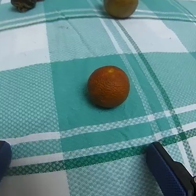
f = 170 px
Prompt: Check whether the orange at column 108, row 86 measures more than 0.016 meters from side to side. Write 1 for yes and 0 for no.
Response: 1

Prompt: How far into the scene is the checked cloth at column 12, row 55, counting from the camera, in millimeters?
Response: About 174 millimeters

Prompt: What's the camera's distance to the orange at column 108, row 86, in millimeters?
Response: About 120 millimeters

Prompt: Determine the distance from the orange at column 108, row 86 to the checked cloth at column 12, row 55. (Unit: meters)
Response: About 0.112 meters

